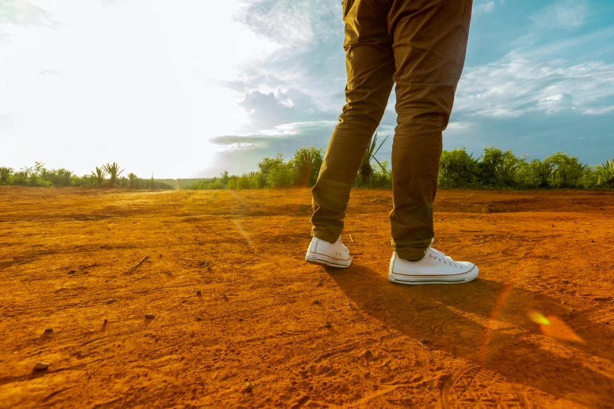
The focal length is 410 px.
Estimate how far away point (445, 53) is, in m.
1.196
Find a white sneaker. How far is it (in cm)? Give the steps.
Location: (430, 269)
Edges: (388, 269), (477, 270)
Size in pixels = sqrt((477 - 388)^2 + (270 - 269)^2) = 89 px
Actual size ≈ 27.6 cm
Distance from the camera = focal length * actual size / size in pixels = 410 * 27.6 / 89 = 127.1 cm
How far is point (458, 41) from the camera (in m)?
1.219
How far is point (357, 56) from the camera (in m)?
1.357
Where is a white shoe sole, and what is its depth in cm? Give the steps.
Location: (434, 278)
Edges: (388, 280), (477, 276)
Size in pixels = sqrt((477 - 388)^2 + (280 - 276)^2) = 89 px
Actual size ≈ 27.4 cm
Distance from the camera = focal length * actual size / size in pixels = 410 * 27.4 / 89 = 126.2 cm
